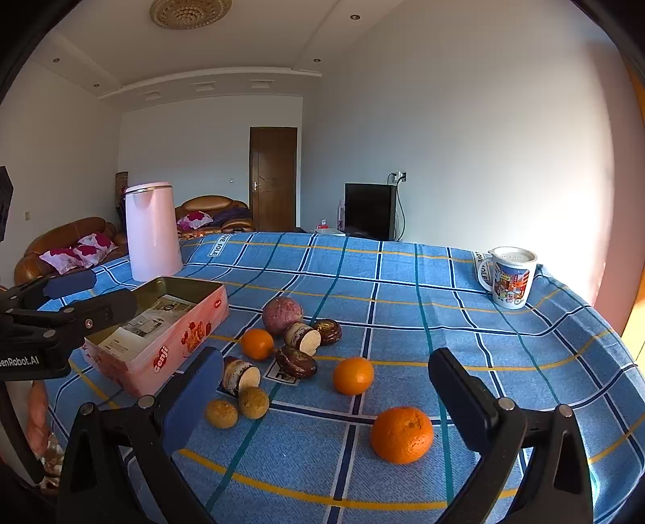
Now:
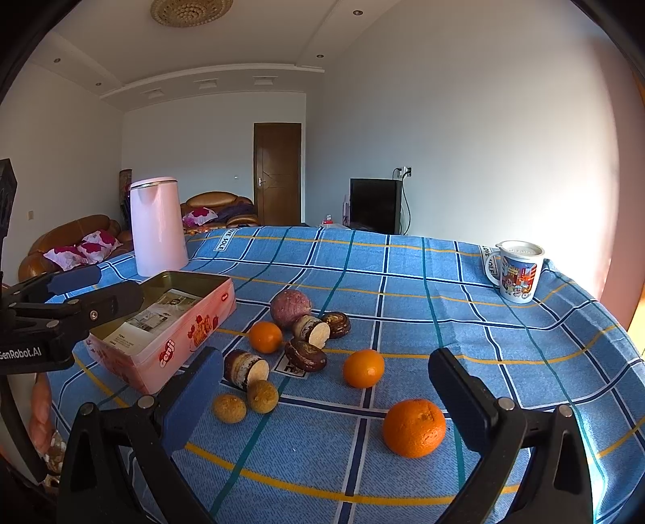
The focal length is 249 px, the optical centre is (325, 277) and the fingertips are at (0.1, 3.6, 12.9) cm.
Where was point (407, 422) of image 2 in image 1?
[394, 429]
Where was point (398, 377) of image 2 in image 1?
[387, 384]
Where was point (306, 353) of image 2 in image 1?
[296, 360]
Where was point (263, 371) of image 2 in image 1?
[254, 378]
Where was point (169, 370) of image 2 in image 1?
[163, 375]
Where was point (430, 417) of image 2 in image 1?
[417, 424]
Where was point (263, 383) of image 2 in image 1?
[254, 389]
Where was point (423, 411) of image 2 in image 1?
[410, 419]
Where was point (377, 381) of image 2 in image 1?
[367, 388]
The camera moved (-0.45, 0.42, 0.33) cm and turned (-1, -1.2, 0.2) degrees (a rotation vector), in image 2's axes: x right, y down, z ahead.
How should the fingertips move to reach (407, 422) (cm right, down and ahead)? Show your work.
Same point in image 1: (394, 429)
Lens distortion: too large to triangulate
Estimated depth ≈ 13.8 cm
Right of the camera ≈ 5.5 cm
Down from the camera ≈ 9.6 cm
Offset = (right, down, depth) − fingertips = (5.5, 9.6, 13.8) − (0.1, 3.6, 12.9) = (5.4, 6.0, 0.9) cm
Between the fingers? no
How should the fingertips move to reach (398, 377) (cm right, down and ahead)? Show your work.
Same point in image 1: (387, 384)
Lens distortion: small
With the camera's turn undone = (387, 384) rotated by (1, 1.2, -0.2) degrees = (392, 379)
Disparity in x = 392 − 398 = -6 px, too small to triangulate
Estimated depth ≈ 22.1 cm
Right of the camera ≈ 7.1 cm
Down from the camera ≈ 9.8 cm
Offset = (right, down, depth) − fingertips = (7.1, 9.8, 22.1) − (0.1, 3.6, 12.9) = (7.0, 6.2, 9.2) cm
Between the fingers? no
